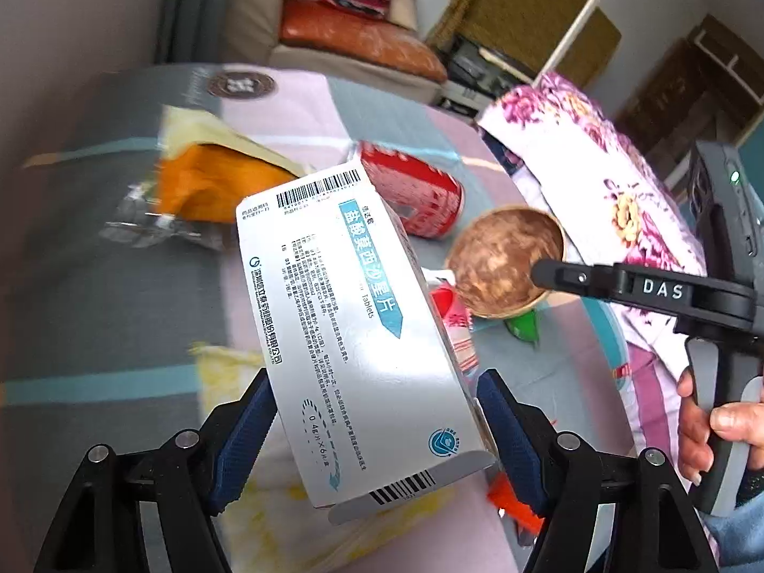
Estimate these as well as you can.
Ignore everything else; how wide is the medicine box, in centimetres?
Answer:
~5.5 cm
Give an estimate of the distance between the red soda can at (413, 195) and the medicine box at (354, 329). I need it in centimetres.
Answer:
~15.8 cm
